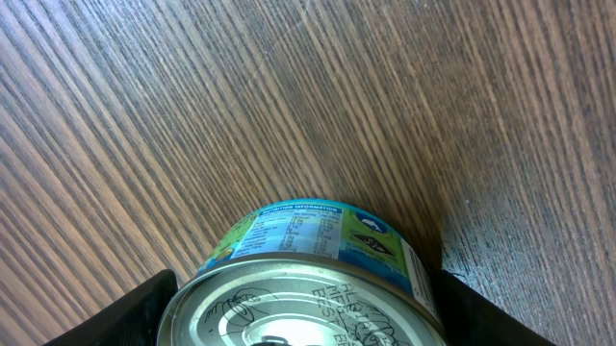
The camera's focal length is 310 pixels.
Relative to where the gripper currently aims, the can at pixel x=311, y=279 lies 0.2 cm to the right and 2.1 cm up.
